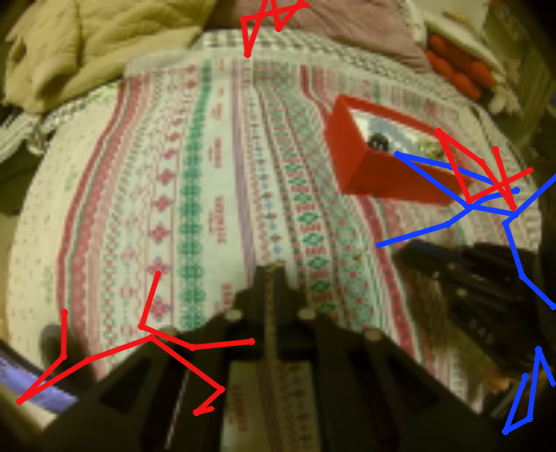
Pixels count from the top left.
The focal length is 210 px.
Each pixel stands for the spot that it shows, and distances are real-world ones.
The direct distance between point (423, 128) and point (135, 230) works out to 35 cm.
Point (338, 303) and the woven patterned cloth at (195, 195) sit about 14 cm from each other.
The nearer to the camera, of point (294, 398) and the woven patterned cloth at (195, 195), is point (294, 398).
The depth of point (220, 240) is 16 cm.
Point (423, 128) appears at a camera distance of 21 cm.
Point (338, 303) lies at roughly 14 cm from the camera.
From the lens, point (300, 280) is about 15 cm away.
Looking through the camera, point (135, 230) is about 15 cm away.
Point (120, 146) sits 21 cm from the camera.
